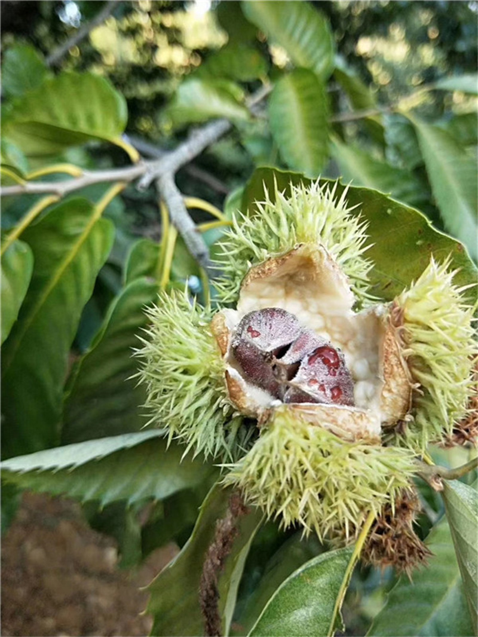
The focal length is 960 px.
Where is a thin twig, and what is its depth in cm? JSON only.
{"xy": [183, 220], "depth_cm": 29.7}
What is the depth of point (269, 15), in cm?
38.6
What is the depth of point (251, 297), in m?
0.237
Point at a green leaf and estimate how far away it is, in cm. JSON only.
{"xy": [110, 373], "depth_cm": 29.5}
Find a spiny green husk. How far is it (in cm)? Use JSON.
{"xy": [320, 475], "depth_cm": 21.1}
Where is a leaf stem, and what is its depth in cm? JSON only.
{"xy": [163, 239], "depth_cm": 31.2}
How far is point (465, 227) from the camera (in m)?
0.325
